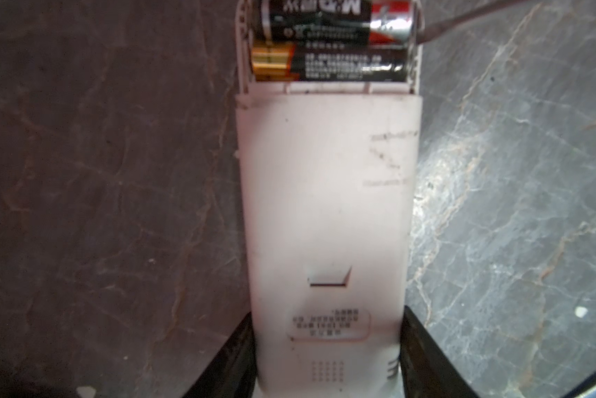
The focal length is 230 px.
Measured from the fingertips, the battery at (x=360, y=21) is 4 inches away.
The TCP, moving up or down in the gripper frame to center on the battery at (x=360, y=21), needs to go 4 inches up.
